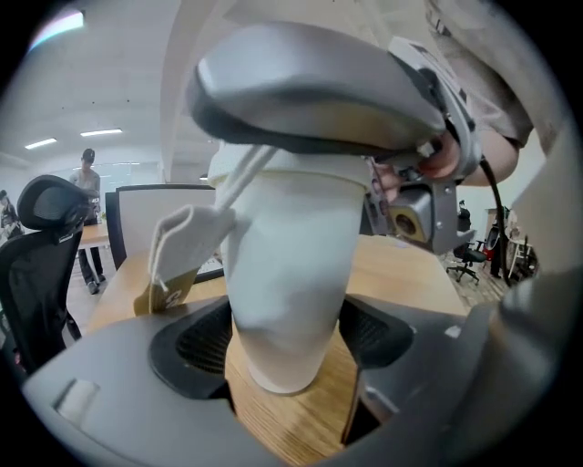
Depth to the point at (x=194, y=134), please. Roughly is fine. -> It's about 368 centimetres away.
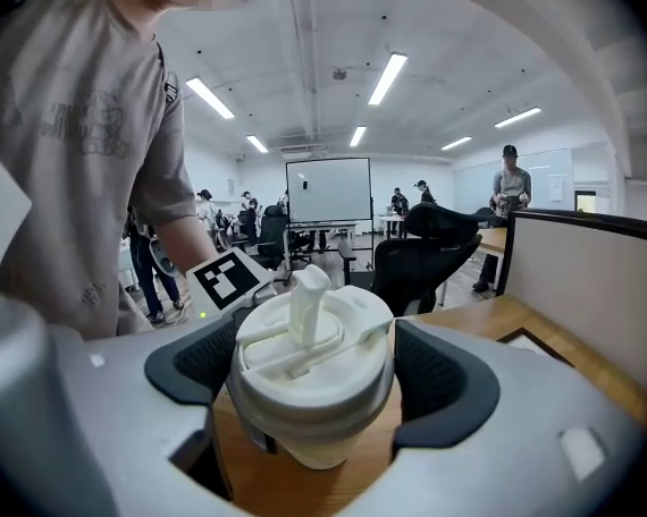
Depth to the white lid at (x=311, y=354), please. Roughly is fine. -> It's about 8 centimetres away.
